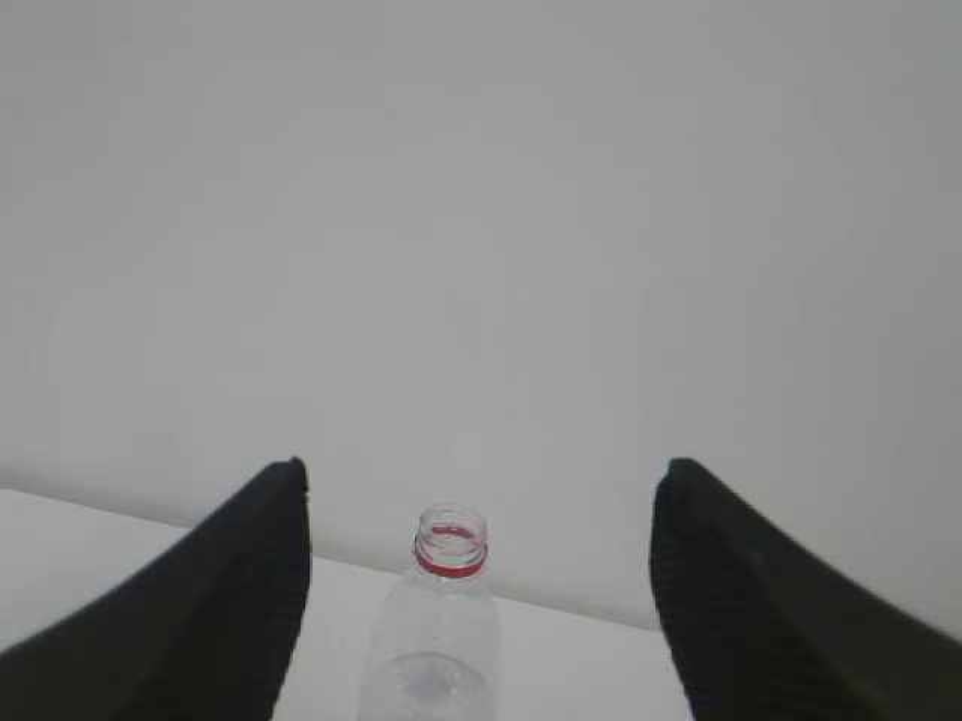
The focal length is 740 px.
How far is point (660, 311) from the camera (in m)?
0.51
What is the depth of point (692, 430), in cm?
54.2
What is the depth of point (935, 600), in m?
0.56
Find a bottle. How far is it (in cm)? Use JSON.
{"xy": [439, 631], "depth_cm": 31.2}
